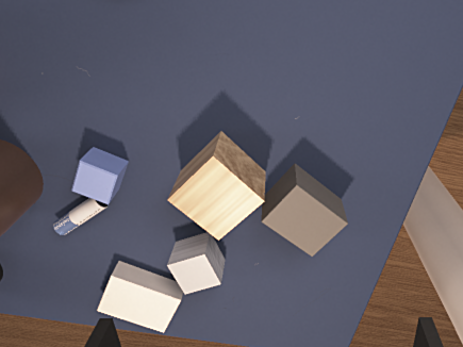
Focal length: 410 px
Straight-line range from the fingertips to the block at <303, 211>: one hundred eighty-three millimetres.
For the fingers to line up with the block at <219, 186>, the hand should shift forty-three millimetres left.
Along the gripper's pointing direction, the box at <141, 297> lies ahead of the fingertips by one hundred eighty-five millimetres.
